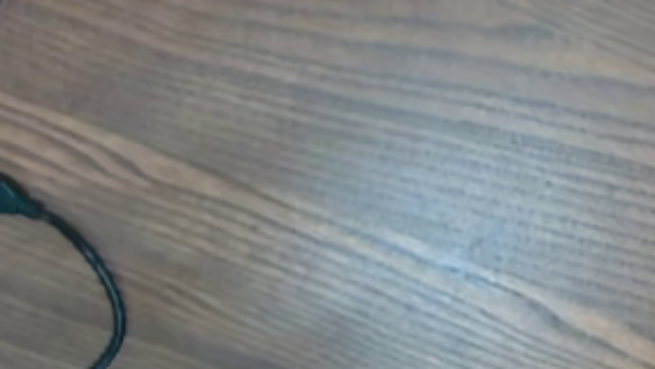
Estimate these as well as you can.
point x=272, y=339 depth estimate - 33 cm
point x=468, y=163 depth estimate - 35 cm
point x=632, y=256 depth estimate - 35 cm
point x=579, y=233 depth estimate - 35 cm
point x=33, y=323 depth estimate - 33 cm
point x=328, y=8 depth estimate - 35 cm
